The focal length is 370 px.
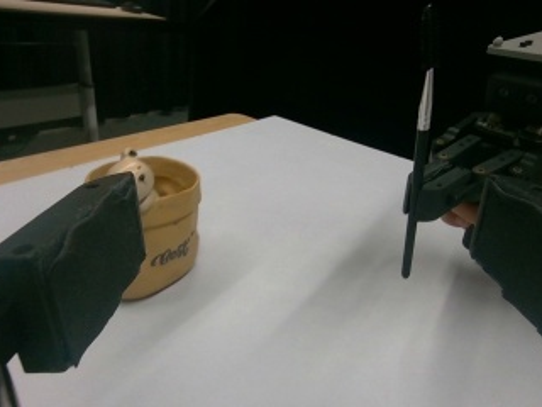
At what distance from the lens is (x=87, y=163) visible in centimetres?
43.4

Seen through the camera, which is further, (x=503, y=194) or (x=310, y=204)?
(x=310, y=204)

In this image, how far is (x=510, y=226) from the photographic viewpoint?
2.92 inches

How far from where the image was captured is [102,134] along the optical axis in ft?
7.326

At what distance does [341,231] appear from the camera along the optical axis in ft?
1.239

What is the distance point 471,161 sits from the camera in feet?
0.850

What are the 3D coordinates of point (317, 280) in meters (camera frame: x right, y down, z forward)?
(0.039, 0.064, 0.305)

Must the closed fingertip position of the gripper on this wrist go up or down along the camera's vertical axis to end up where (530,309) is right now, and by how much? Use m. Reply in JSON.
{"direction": "down", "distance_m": 0.019}

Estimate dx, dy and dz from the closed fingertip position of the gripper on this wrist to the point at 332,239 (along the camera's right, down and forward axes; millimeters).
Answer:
(48, 34, 250)

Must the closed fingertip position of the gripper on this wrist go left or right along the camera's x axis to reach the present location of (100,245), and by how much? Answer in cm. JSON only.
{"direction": "left", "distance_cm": 4.6}

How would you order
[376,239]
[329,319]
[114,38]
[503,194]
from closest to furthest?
[503,194] < [329,319] < [376,239] < [114,38]

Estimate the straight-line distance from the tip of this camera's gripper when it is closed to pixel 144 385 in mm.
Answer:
162

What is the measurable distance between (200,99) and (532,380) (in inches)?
59.06

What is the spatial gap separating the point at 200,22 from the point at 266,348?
145.0 cm

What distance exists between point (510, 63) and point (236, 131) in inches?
17.14

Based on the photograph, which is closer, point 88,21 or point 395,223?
point 395,223

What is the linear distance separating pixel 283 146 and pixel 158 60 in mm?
2214

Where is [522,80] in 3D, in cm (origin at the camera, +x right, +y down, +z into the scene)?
(16.5, -8.0, 23.4)

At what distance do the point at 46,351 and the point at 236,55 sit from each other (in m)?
1.410

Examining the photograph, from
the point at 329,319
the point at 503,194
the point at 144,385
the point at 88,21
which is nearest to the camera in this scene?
the point at 503,194

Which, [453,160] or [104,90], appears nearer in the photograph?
[453,160]

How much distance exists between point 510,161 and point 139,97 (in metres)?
2.564

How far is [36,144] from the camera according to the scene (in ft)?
6.422

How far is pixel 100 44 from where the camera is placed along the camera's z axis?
6.973ft

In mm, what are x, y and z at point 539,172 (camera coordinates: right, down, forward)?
(174, -20, 232)

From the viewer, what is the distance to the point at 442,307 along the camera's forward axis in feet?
0.956

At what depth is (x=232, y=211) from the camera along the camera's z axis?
1.271 ft
